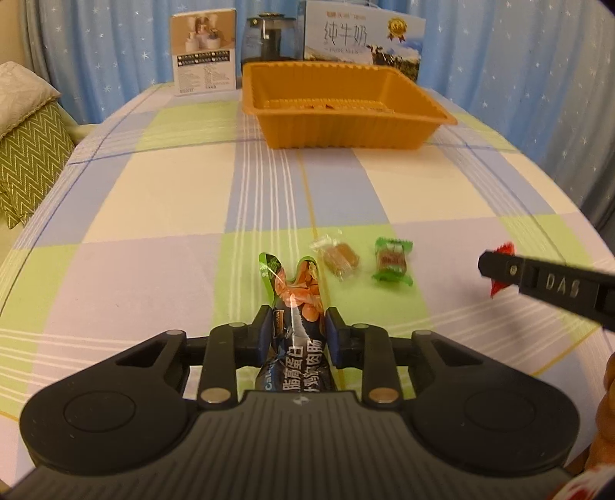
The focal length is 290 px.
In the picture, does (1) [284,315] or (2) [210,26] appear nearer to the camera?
(1) [284,315]

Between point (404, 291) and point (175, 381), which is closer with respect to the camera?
point (175, 381)

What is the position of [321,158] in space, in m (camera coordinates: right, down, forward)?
(0.025, -0.101, 0.331)

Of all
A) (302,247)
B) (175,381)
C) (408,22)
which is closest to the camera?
(175,381)

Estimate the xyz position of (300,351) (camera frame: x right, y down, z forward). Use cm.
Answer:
(0.0, 5.1, 12.9)

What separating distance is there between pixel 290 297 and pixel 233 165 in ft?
0.693

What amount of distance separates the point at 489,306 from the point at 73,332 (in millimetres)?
323

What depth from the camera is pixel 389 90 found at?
442 millimetres

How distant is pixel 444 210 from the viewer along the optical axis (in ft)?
0.902

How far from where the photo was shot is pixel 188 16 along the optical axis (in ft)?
1.309

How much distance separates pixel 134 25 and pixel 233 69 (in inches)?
24.58

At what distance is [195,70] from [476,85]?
32.09 inches

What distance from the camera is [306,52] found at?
0.501m

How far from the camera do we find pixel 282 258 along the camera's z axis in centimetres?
22.0

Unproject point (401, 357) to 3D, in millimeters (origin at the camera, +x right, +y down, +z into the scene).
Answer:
(36, 40, 90)

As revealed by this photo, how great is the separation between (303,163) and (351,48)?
1.261 feet

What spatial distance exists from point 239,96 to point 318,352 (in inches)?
20.03

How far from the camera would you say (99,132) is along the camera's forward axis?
39.0 cm

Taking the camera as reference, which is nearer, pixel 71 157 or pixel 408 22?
pixel 71 157

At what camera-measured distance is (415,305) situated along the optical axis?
19.3 centimetres

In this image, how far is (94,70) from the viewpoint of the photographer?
31.31 inches

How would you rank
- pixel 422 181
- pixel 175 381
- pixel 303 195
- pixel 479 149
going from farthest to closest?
pixel 479 149 > pixel 422 181 > pixel 303 195 > pixel 175 381

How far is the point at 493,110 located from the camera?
27.89 inches
